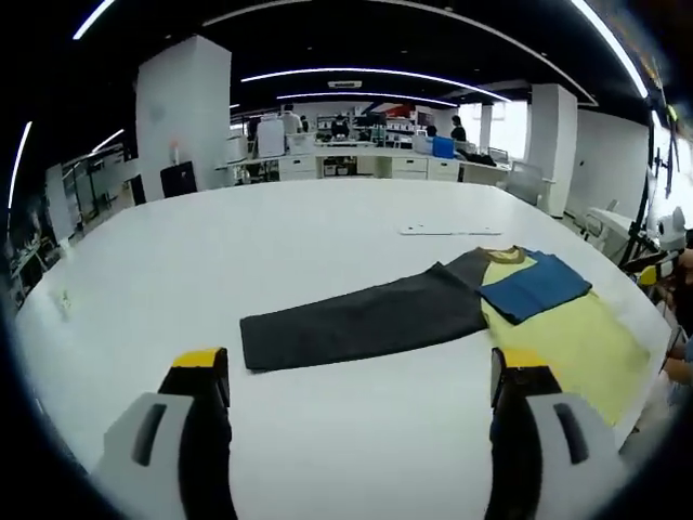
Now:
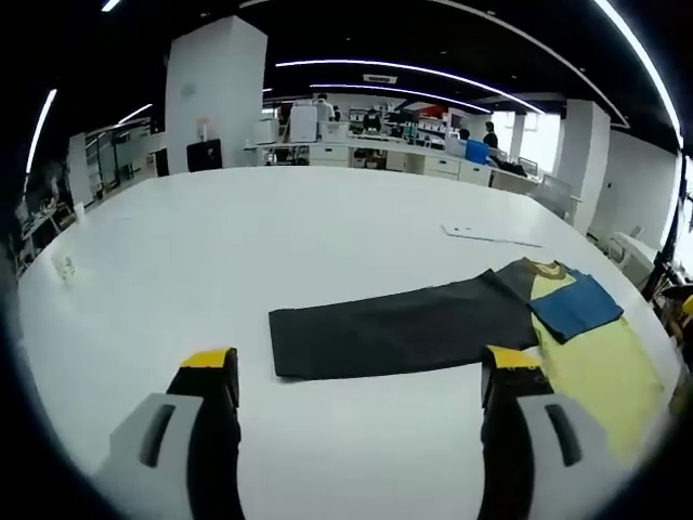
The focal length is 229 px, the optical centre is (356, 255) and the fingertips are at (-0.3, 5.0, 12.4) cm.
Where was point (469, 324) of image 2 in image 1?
[416, 314]
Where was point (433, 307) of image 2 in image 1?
[380, 302]
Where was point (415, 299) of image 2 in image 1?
[363, 297]
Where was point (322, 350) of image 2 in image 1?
[284, 346]
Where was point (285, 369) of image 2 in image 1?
[253, 363]
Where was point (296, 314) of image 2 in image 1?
[262, 319]
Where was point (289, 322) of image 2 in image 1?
[257, 325]
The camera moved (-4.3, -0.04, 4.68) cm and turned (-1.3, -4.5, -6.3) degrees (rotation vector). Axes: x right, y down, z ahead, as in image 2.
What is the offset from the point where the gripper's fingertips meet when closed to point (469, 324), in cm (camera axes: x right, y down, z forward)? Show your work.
In image 1: (416, 314)
Lens distortion: too large to triangulate
Depth ≈ 24.1 cm
Right of the camera ≈ 13.4 cm
Down from the camera ≈ 8.3 cm
Offset = (right, down, depth) - fingertips = (13.4, 8.3, 24.1) - (-0.3, 5.0, 12.4) = (13.7, 3.3, 11.7) cm
Between the fingers? no
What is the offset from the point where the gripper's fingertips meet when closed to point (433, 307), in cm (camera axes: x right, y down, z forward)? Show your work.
In image 1: (380, 302)
Lens distortion: too large to triangulate
Depth ≈ 26.5 cm
Right of the camera ≈ 9.4 cm
Down from the camera ≈ 6.4 cm
Offset = (right, down, depth) - fingertips = (9.4, 6.4, 26.5) - (-0.3, 5.0, 12.4) = (9.7, 1.4, 14.1) cm
Between the fingers? no
